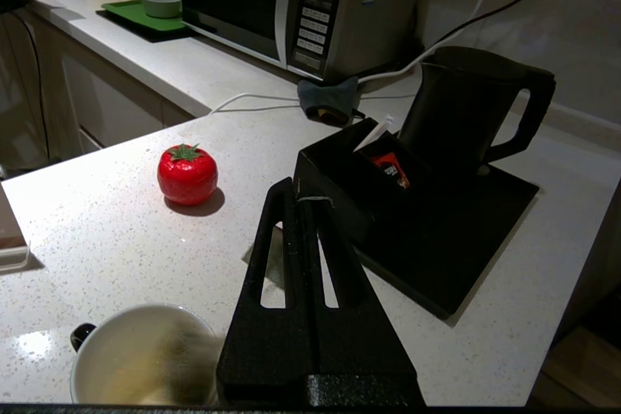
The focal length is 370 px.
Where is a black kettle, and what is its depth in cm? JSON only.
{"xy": [473, 81], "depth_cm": 47.1}
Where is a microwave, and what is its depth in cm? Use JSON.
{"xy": [330, 39], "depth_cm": 72.6}
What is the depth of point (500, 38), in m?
0.816
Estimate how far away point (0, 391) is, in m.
0.302
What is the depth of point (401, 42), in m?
0.925
